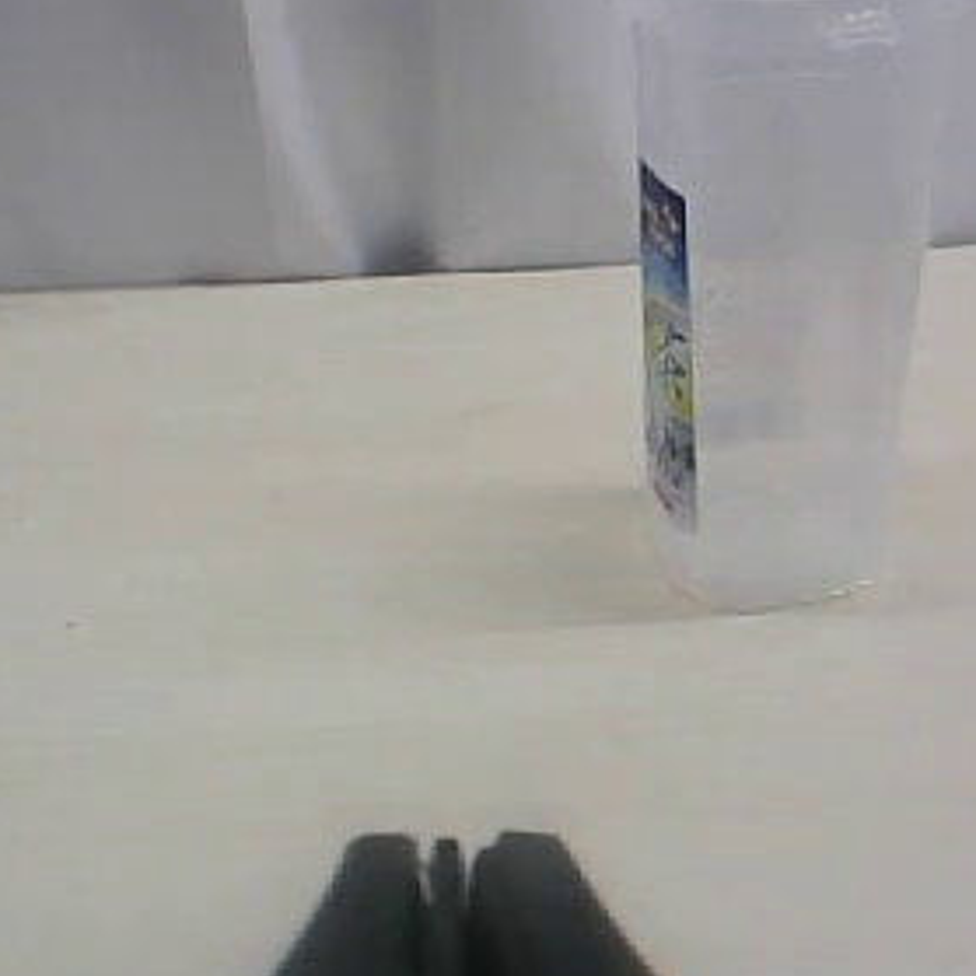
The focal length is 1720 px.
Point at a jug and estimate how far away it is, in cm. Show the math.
Location: (785, 243)
Edges: (635, 233), (918, 281)
Span in the image = sqrt((918 - 635)**2 + (281 - 233)**2) = 287 px
Physical span ~ 7.2 cm
Depth = focal length * physical span / span in the image = 1720 * 7.2 / 287 = 43.1 cm
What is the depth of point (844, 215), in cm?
41.2
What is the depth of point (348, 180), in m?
0.659
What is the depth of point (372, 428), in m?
0.577
